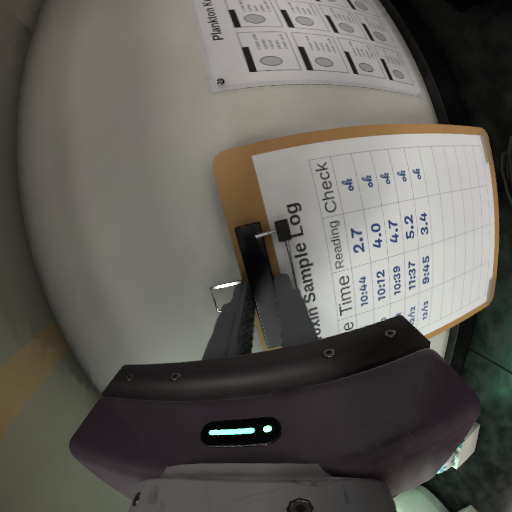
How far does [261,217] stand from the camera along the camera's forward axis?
6.70 inches

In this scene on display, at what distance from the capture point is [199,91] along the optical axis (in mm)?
166

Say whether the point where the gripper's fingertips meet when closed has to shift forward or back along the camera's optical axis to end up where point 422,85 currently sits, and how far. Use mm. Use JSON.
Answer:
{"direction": "forward", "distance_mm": 25}

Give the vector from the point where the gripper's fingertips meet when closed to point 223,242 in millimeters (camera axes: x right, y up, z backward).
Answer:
(-35, 40, -12)

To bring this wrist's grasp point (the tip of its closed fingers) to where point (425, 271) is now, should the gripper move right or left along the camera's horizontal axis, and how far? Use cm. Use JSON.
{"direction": "right", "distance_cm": 15.7}

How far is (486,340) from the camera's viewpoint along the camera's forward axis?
0.868ft

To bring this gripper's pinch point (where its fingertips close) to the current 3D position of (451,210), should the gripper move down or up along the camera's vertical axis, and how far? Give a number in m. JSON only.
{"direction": "up", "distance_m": 0.074}

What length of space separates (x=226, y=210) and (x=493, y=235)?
0.309 m

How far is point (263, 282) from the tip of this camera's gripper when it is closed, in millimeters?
11

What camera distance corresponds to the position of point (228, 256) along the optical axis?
0.649ft

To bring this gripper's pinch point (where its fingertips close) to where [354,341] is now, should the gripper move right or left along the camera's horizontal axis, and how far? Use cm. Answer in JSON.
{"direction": "right", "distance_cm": 2.4}

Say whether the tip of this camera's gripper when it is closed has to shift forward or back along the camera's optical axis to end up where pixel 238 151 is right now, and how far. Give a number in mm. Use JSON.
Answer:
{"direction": "back", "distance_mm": 25}

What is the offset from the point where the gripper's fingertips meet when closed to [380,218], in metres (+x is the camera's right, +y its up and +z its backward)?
(0.096, 0.060, 0.015)

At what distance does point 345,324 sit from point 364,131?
168 millimetres

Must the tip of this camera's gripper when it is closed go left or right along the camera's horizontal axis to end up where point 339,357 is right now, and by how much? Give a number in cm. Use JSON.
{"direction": "right", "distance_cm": 1.7}

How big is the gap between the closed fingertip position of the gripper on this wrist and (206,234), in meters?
0.068

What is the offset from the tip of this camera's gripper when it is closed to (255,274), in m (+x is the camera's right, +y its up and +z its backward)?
(-0.007, 0.015, 0.009)

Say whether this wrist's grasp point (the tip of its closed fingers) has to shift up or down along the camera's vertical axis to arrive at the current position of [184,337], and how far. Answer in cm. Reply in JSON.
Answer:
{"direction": "down", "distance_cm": 4.9}

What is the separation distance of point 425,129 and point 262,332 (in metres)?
0.243

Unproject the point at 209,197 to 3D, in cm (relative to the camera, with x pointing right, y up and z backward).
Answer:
(-3.9, 4.9, -18.6)
